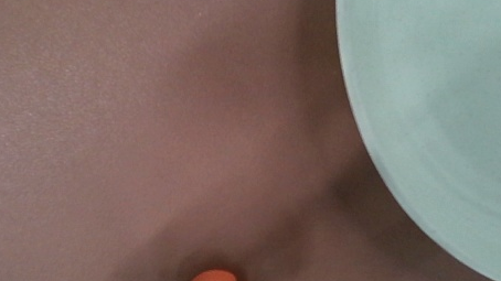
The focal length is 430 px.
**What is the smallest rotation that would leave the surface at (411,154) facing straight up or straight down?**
39°.

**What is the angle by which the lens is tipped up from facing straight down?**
11°.

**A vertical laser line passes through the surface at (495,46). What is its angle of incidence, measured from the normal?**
2°.

